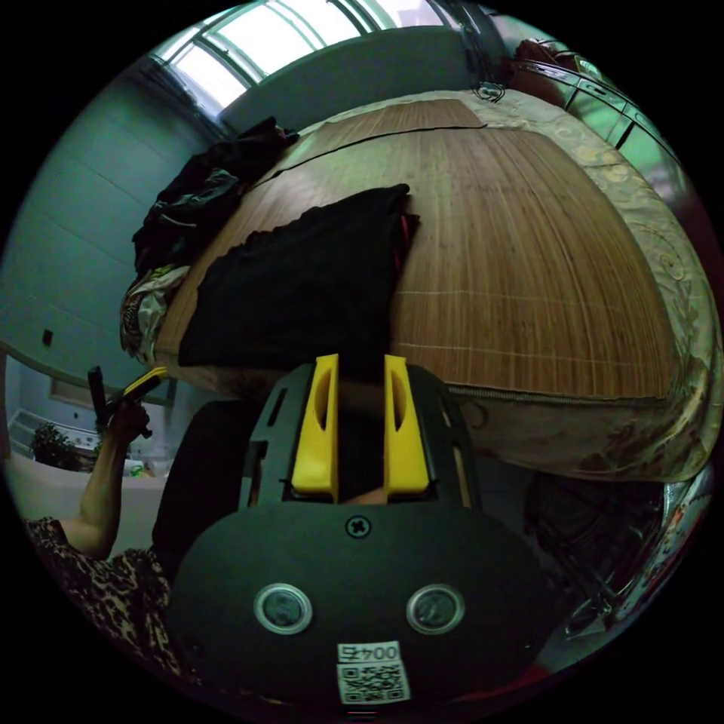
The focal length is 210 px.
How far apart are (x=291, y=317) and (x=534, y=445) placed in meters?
0.329

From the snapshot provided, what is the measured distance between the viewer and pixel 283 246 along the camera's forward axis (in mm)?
338

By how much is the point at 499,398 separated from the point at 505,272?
0.139 meters

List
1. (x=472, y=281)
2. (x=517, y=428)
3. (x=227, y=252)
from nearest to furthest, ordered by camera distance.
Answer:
1. (x=517, y=428)
2. (x=472, y=281)
3. (x=227, y=252)

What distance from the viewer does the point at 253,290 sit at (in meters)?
0.319

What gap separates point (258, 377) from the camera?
0.295m

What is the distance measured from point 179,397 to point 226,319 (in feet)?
5.769

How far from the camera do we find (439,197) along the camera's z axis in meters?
0.249

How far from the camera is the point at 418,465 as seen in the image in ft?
0.212

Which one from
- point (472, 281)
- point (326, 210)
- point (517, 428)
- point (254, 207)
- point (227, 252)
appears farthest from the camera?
point (254, 207)

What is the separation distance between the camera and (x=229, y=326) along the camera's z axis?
31.6cm

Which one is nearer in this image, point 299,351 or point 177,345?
point 299,351

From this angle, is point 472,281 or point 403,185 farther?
point 403,185

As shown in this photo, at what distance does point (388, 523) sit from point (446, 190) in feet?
1.313

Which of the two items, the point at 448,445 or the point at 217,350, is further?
the point at 217,350

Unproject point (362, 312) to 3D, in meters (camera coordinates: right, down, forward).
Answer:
(-0.002, -0.058, 0.220)

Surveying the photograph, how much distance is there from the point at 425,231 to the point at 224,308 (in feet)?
1.223

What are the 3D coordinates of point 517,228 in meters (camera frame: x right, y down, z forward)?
(0.198, -0.178, 0.192)

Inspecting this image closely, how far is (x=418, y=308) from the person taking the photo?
0.699 ft

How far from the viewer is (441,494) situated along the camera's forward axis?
0.183 feet

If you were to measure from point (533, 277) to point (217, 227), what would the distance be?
962 millimetres

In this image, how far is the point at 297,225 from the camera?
35.0 cm

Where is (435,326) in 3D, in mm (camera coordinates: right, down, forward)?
(72, -41, 201)
